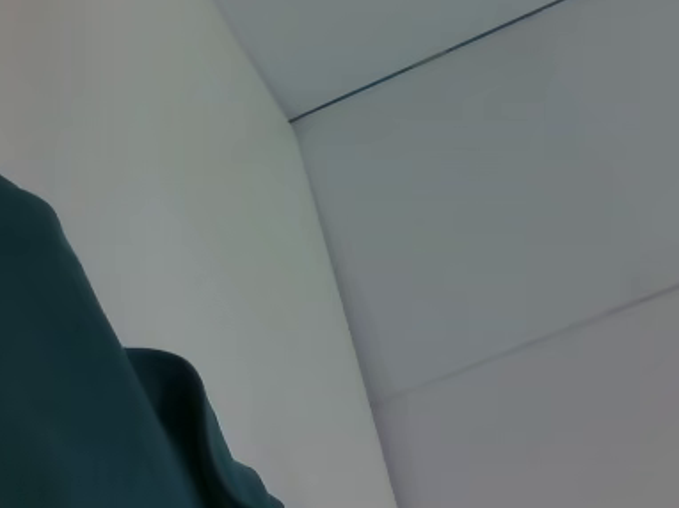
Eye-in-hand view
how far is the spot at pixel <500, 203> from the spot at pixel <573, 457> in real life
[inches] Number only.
10.8
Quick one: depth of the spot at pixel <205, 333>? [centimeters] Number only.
64.4
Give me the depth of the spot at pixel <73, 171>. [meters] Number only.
0.539
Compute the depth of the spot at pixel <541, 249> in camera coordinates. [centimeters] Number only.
107.4
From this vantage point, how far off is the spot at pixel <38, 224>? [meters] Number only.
0.347
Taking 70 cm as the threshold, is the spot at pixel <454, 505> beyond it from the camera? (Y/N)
Y
